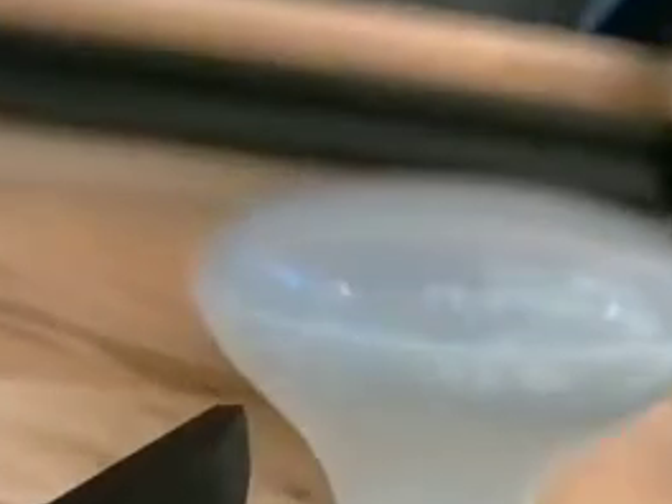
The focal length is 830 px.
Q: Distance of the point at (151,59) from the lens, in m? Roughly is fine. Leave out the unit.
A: 0.24
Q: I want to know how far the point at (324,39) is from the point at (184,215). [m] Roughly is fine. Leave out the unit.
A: 0.06
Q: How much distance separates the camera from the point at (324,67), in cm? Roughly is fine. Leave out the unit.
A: 24
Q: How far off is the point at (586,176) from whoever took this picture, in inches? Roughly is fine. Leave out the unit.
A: 9
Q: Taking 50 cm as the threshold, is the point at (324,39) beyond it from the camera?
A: No
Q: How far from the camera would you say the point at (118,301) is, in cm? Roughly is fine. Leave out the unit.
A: 22
